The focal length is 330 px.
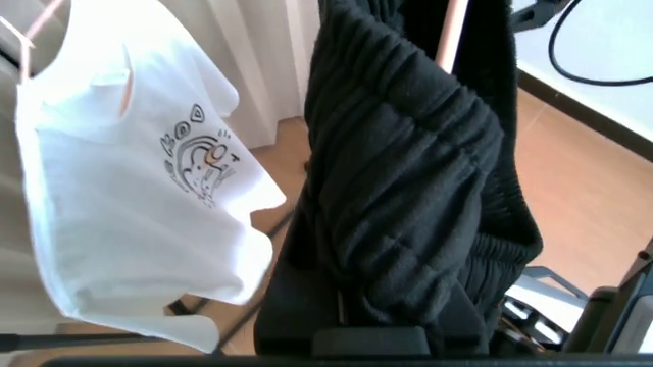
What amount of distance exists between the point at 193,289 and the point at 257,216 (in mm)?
884

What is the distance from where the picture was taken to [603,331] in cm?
40.6

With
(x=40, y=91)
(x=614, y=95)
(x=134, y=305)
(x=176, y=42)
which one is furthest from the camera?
(x=614, y=95)

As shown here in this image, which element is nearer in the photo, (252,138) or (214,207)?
(214,207)

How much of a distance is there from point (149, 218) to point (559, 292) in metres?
1.010

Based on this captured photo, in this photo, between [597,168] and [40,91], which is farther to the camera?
[597,168]

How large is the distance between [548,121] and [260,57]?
127.3 cm

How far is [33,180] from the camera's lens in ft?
0.932

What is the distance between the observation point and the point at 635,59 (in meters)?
1.179

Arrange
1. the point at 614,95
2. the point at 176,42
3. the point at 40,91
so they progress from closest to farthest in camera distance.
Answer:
1. the point at 40,91
2. the point at 176,42
3. the point at 614,95

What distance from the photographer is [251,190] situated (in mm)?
867

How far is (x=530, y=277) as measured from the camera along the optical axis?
3.033 ft

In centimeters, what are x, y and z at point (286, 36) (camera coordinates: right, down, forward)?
(-12.1, -47.3, 109.1)

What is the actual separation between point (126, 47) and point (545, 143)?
62.49 inches

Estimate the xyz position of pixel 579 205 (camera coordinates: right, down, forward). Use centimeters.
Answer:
(102.1, 9.9, 132.4)

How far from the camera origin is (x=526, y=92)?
154.7cm

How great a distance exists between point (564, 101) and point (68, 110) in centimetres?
174.8

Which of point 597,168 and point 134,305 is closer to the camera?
point 134,305

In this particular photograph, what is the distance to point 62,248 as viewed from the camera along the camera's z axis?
0.301m

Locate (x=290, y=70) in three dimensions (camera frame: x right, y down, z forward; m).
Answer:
(-0.123, -0.410, 1.245)

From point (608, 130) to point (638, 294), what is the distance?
1.352 metres

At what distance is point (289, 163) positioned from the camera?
57.45 inches

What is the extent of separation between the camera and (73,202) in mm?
317
